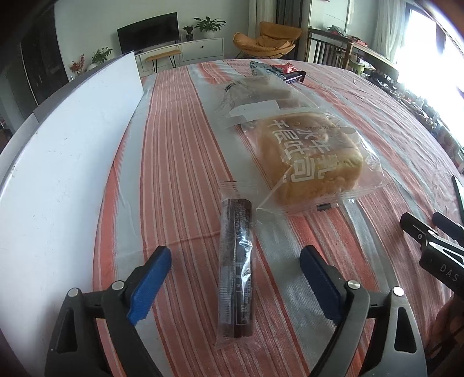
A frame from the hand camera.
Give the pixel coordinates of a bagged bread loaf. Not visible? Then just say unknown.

310,156

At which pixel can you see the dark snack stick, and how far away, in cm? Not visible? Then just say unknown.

236,270, 9.6 centimeters

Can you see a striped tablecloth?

yep

